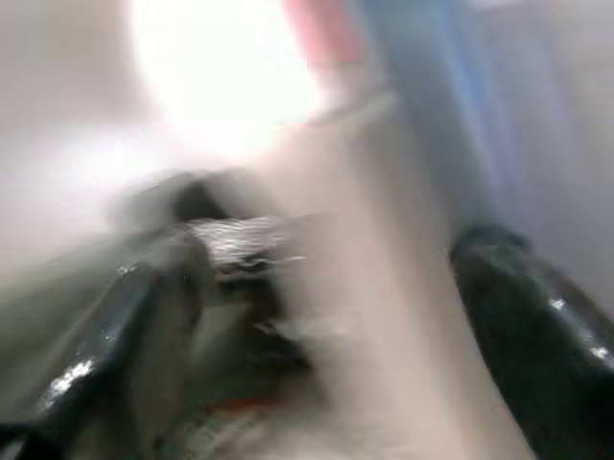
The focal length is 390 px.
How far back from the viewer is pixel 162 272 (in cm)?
7.0

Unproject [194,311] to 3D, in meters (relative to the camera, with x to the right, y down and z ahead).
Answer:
(-0.025, 0.019, 0.086)

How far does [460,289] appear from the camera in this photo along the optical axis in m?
0.089

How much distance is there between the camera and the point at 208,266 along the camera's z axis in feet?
0.308

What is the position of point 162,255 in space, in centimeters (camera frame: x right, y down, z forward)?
(-2.7, 0.6, 7.5)

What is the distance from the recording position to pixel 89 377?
0.054m

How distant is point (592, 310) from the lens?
0.060m

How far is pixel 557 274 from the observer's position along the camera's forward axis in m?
0.067

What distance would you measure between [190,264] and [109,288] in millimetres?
17

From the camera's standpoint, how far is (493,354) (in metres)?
0.078

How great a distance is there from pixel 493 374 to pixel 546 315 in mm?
19

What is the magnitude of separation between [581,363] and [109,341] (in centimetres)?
7.0

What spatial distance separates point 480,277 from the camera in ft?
0.268

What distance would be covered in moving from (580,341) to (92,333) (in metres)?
0.074

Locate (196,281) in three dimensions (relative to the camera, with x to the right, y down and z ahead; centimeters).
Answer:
(-2.4, 1.2, 8.6)

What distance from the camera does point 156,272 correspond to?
69 mm

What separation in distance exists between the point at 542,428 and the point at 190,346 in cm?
6.8
